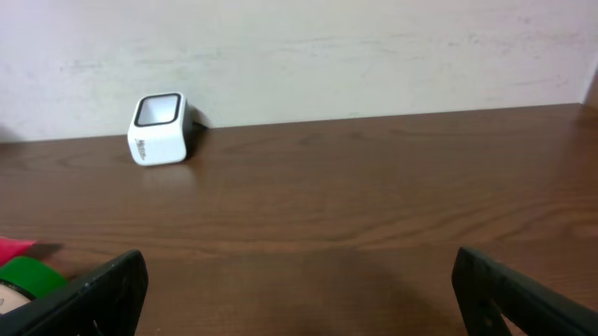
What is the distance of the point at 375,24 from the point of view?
1.665 ft

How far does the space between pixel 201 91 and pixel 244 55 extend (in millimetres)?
109

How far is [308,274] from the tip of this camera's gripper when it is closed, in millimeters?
209

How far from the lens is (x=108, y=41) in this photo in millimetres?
530

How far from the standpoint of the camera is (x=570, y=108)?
1.830 feet

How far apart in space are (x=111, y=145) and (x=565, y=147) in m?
0.78

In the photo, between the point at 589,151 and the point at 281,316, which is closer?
the point at 281,316

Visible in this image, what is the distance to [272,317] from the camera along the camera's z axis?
25.6 centimetres

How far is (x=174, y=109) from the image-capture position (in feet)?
1.67

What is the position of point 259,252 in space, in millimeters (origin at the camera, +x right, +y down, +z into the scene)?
(-39, 91, 320)

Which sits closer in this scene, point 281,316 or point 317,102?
point 281,316

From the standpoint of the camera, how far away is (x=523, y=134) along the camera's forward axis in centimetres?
48.8

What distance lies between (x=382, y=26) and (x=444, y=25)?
0.10 meters

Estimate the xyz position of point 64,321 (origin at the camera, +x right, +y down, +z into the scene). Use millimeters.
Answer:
(-47, 31, 61)

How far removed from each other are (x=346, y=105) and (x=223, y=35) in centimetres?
25.5

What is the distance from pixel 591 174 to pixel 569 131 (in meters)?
0.14

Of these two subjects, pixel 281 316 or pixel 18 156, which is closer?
pixel 281 316

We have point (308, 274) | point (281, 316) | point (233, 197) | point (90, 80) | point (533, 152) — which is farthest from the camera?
point (90, 80)

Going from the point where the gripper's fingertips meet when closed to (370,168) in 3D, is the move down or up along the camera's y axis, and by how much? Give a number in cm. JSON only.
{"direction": "up", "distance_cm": 3.2}

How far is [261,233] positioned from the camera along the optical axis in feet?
1.13

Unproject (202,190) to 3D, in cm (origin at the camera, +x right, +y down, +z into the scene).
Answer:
(-13.3, 3.4, 42.8)

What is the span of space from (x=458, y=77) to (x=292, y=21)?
31.7cm

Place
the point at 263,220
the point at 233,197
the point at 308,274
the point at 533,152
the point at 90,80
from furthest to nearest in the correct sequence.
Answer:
the point at 90,80, the point at 533,152, the point at 233,197, the point at 263,220, the point at 308,274

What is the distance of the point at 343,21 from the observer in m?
0.51

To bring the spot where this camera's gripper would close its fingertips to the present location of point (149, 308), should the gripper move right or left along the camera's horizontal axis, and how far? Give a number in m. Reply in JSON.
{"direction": "left", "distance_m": 0.133}

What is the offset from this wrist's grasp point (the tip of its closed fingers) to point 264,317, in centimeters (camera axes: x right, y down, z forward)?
(-2.6, 9.4, 16.1)

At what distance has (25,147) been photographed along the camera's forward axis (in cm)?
61.5
